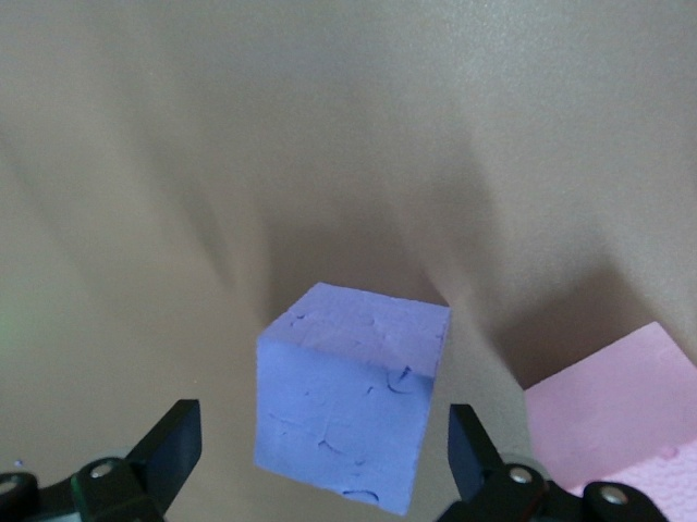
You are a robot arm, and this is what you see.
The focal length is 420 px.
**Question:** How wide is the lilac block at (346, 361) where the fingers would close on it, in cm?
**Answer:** 6.1cm.

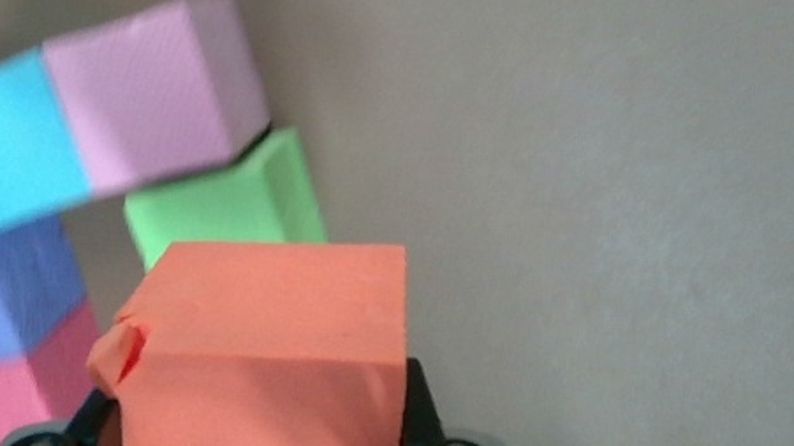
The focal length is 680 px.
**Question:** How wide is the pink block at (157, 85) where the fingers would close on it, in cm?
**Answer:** 8.0cm.

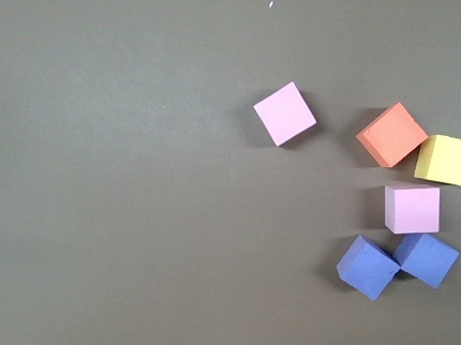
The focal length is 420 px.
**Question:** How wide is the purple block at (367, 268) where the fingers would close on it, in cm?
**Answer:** 7.2cm.

